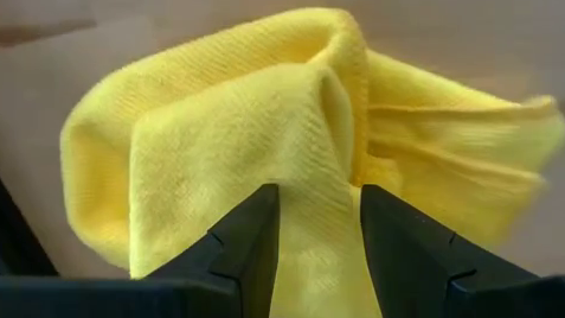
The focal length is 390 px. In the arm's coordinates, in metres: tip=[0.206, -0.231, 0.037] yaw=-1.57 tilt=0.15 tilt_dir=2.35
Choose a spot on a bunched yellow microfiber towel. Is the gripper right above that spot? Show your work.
Bunched yellow microfiber towel: pixel (300, 121)
Spot straight below the gripper: (325, 204)
Gap right in the picture ≈ -0.008 m
Gap up in the picture ≈ 0.025 m
Picture right, in the arm's axes = (cos(yaw), sin(yaw)) = (cos(-1.57), sin(-1.57)) = (0.001, -1.000)
Picture up, in the arm's axes = (-sin(yaw), cos(yaw)) = (1.000, 0.001)
Move = gap right × picture right + gap up × picture up = -0.008 × (0.001, -1.000) + 0.025 × (1.000, 0.001) = (0.025, 0.008) m
New position = tip + move = (0.206, -0.231) + (0.025, 0.008) = (0.231, -0.223) m
Distance to move = √(0.025² + 0.008²) = 0.026 m
Lined up (within 0.02 m)? 0.026 ≥ 0.02, so no
